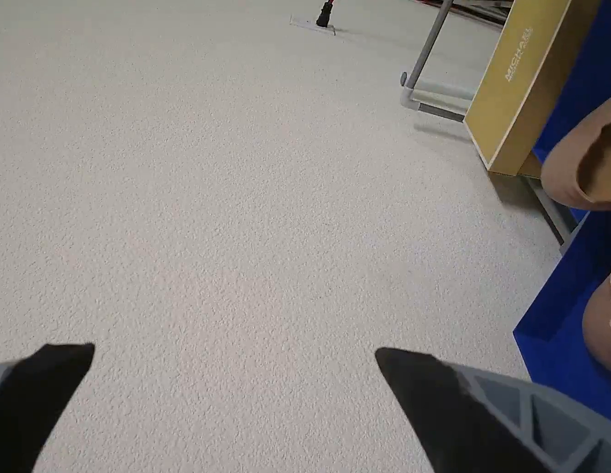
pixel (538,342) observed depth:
0.375 m.
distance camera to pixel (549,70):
0.525 m.
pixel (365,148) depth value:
0.676 m.
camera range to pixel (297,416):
0.331 m.
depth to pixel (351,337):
0.403 m.
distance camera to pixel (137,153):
0.513 m.
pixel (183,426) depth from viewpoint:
0.298 m.
